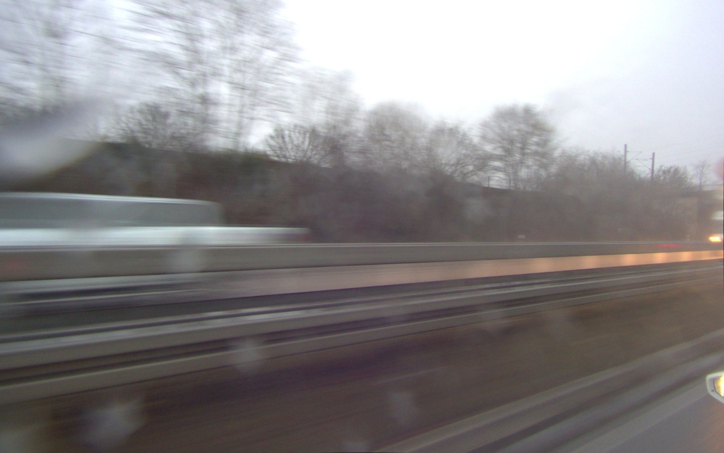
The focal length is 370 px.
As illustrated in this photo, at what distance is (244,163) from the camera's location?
2332cm

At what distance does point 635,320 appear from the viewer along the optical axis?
5676 millimetres

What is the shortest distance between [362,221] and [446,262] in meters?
21.1

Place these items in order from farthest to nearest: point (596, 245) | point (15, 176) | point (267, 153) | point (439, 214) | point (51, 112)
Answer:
point (439, 214) → point (267, 153) → point (51, 112) → point (15, 176) → point (596, 245)

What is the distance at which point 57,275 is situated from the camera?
2346 mm

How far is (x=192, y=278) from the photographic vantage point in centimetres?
272

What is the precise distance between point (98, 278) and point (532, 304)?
446 cm

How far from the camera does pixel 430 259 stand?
4.08 m

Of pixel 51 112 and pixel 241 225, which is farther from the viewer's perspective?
pixel 51 112

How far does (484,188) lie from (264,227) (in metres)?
27.5

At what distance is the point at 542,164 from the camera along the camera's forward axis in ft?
106

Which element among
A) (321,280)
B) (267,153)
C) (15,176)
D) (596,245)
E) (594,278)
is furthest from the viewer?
(267,153)

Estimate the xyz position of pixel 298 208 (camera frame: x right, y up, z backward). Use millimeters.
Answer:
(-3781, 1142, -21203)

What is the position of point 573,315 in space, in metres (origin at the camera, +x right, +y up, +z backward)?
(3.29, -1.29, -5.84)

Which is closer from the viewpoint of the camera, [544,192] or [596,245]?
[596,245]

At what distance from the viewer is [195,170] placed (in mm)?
20181

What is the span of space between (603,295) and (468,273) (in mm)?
2744

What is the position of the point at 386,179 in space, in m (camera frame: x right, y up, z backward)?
(1.45, 3.12, -24.29)

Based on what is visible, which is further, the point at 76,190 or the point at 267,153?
the point at 267,153

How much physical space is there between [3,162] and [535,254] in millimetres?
20950

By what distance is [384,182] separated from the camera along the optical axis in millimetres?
24340

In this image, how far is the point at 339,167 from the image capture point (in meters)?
23.3

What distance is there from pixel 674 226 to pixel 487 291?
33.0 feet
